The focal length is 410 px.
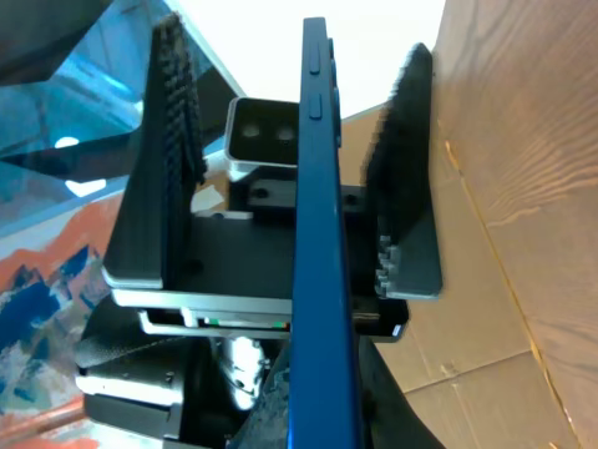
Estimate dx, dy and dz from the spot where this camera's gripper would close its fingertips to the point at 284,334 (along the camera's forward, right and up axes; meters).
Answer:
(0.046, -0.009, -0.004)

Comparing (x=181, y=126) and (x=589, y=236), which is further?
(x=589, y=236)

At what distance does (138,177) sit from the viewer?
117 mm

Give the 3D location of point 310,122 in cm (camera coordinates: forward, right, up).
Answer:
(11.0, 0.3, 2.8)

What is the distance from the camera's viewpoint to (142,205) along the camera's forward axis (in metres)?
0.118

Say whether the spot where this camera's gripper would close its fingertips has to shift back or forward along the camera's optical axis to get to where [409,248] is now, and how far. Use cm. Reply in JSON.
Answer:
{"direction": "forward", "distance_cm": 3.0}

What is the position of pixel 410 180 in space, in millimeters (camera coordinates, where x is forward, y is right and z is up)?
(119, 33, 13)

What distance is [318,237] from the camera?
8.6cm

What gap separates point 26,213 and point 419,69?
1.112 meters

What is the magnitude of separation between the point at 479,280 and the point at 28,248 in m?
1.036

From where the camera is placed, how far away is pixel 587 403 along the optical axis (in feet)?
2.071

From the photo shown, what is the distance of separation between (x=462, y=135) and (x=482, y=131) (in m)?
0.108

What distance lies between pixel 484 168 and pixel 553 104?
0.292 metres

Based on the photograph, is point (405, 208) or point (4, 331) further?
point (4, 331)

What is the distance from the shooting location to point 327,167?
0.099 metres

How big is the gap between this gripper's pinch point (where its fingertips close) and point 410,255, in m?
0.050

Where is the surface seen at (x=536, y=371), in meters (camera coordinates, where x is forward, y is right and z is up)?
(0.796, 0.482, -0.297)

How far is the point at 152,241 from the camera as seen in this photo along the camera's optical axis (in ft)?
0.398

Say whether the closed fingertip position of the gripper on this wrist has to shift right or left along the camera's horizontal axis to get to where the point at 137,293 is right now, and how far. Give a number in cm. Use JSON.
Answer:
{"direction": "left", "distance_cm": 5.4}

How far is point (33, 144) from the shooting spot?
74.8cm

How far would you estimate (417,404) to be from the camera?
835 millimetres

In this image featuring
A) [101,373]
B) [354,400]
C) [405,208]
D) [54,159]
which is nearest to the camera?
[354,400]

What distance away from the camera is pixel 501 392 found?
806 millimetres

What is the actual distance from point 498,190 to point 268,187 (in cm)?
61.7

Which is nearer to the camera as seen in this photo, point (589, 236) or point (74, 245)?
point (589, 236)

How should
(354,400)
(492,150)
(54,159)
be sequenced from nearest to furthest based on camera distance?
(354,400), (492,150), (54,159)
